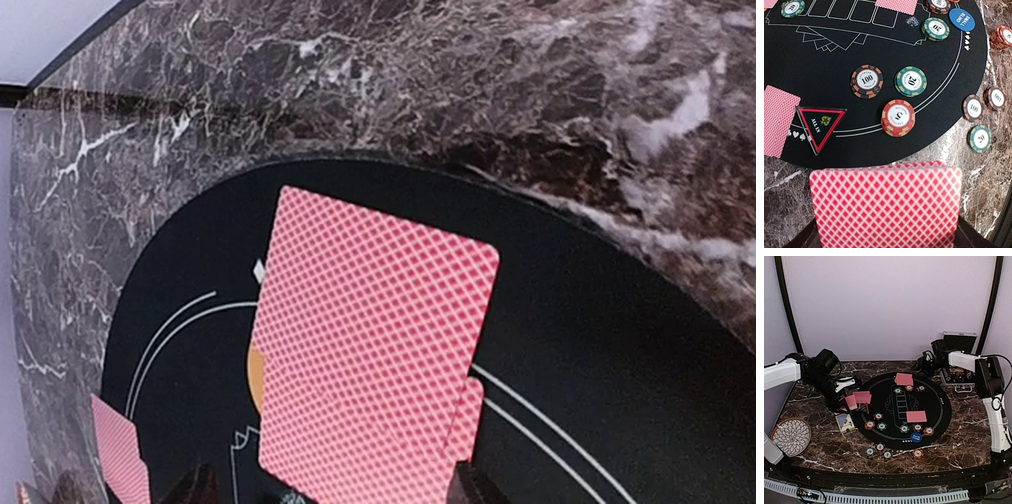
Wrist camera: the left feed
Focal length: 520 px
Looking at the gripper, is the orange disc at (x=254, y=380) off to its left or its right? left
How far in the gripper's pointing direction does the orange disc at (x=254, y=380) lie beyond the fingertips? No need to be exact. approximately 9 cm
